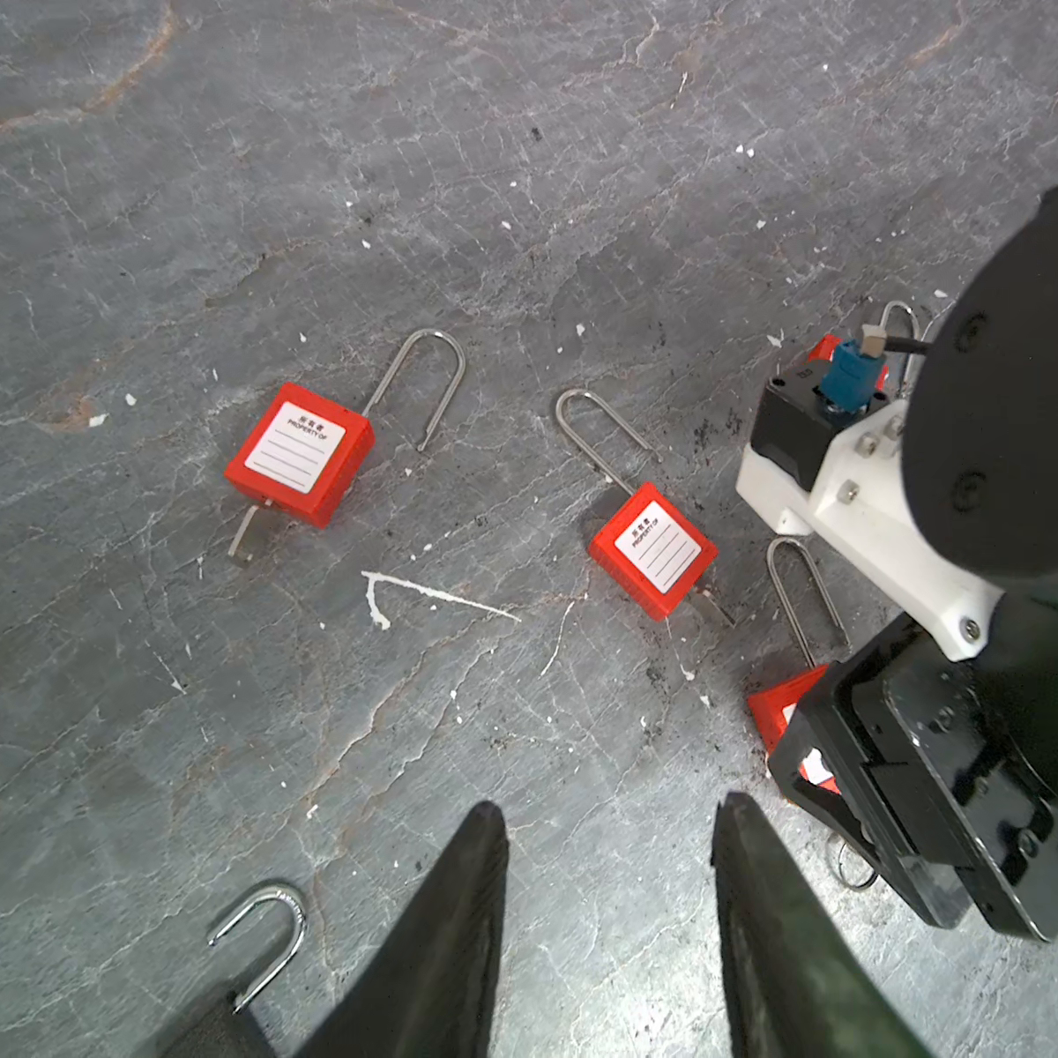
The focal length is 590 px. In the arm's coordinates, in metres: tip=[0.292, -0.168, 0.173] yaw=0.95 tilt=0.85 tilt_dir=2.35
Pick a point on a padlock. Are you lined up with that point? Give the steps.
Padlock: at (293, 468)
Spot straight below the gripper: (533, 786)
Error right in the picture ≈ -0.103 m
Error up in the picture ≈ 0.113 m
Picture right, in the arm's axes = (cos(yaw), sin(yaw)) = (cos(0.95), sin(0.95)) = (0.582, 0.813)
Picture up, in the arm's axes = (-sin(yaw), cos(yaw)) = (-0.813, 0.582)
Move = error right × picture right + error up × picture up = -0.103 × (0.582, 0.813) + 0.113 × (-0.813, 0.582) = (-0.152, -0.018) m
Target = tip + move = (0.292, -0.168) + (-0.152, -0.018) = (0.140, -0.186) m
Distance to move = √((-0.152)² + (-0.018)²) = 0.153 m
Lined up (within 0.02 m)? 0.153 ≥ 0.02, so no
